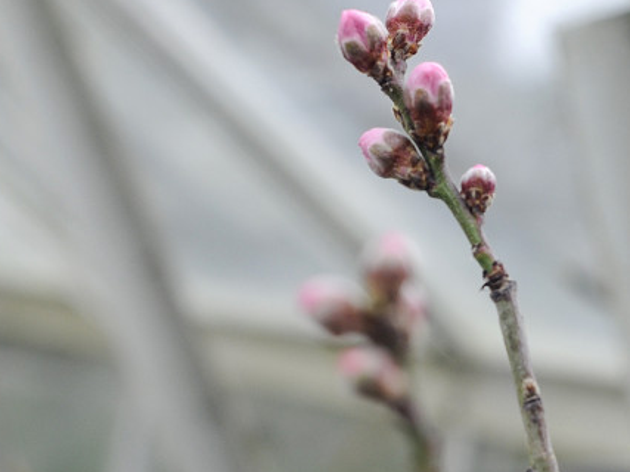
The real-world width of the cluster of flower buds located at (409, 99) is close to 2.0 centimetres.
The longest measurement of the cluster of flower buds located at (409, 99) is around 4.3 centimetres.
